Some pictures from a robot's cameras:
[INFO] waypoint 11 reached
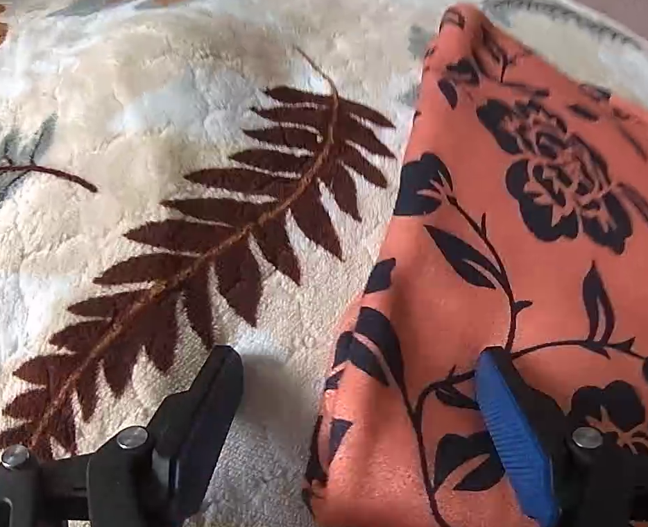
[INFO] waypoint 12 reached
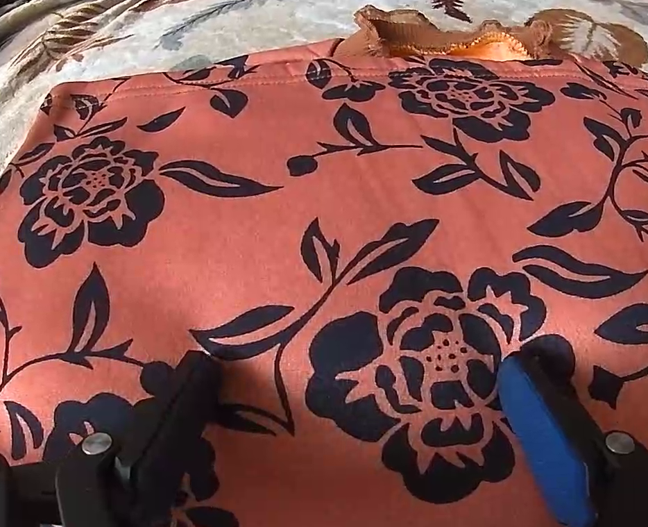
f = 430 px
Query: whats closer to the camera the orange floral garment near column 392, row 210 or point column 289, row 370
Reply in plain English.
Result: Should be point column 289, row 370.
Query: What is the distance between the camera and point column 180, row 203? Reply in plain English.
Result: Close to 14.9 cm.
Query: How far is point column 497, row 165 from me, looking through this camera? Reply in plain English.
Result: It's 14.9 cm away.
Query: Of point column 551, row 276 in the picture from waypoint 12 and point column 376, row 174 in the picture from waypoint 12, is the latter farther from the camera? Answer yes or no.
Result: yes
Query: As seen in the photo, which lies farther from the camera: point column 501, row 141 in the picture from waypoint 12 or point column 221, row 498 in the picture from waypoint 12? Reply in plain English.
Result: Point column 501, row 141 in the picture from waypoint 12.
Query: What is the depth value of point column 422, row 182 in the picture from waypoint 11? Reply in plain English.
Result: Close to 13.2 cm.
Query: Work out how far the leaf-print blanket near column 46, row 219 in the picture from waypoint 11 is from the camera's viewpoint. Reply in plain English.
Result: It's about 13.1 cm away.
